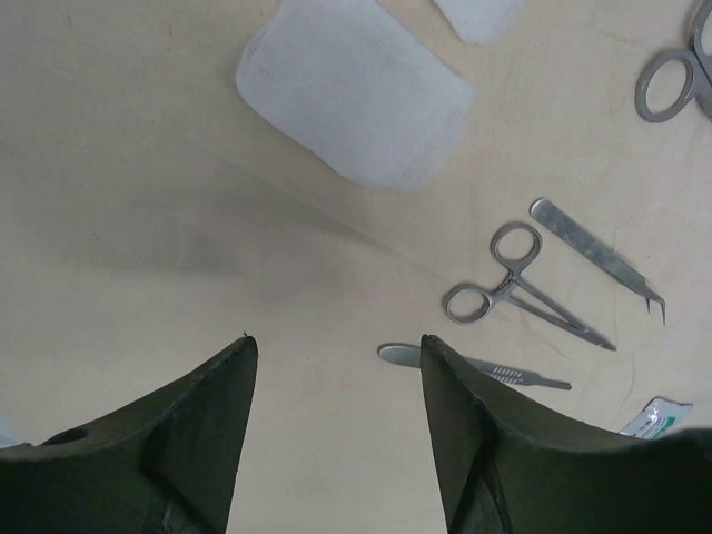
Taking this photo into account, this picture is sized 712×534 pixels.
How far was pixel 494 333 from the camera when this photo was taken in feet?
0.739

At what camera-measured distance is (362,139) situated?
0.151 meters

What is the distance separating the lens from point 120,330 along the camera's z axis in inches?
6.81

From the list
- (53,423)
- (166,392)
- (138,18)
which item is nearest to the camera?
(166,392)

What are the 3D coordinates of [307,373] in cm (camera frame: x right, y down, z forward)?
(-2.7, 4.9, 20.9)

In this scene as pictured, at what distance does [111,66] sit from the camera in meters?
0.126

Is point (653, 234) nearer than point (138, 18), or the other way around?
point (138, 18)

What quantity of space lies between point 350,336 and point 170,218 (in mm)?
94

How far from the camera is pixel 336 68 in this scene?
0.454 ft

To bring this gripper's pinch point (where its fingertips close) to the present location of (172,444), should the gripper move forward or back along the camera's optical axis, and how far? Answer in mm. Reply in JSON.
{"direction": "back", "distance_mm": 70}

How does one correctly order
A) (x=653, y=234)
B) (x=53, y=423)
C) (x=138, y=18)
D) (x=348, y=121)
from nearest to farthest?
(x=138, y=18), (x=348, y=121), (x=53, y=423), (x=653, y=234)

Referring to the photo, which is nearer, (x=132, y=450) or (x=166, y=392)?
(x=132, y=450)

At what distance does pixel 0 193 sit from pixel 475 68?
0.163 metres

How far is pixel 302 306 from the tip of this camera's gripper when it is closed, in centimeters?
4.4

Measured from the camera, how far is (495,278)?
0.206m

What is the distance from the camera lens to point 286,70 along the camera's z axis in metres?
0.136

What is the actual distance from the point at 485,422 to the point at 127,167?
13.3cm

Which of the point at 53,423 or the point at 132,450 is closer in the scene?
the point at 132,450

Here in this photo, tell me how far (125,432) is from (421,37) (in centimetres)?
13.8

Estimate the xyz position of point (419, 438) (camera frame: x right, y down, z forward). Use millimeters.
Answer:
(34, 100, 258)

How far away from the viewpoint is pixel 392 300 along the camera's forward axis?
0.649 ft

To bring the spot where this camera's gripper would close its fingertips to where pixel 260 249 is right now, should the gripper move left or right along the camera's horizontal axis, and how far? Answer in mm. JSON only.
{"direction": "left", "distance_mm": 32}

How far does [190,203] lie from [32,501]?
4.66 inches

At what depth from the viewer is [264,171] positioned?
0.502ft

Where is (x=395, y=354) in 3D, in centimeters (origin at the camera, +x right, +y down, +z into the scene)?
(1.6, 4.2, 21.6)

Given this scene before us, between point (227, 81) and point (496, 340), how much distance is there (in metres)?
0.175

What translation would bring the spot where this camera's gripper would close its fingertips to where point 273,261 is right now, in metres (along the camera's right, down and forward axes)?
(-0.028, -0.028, 0.025)
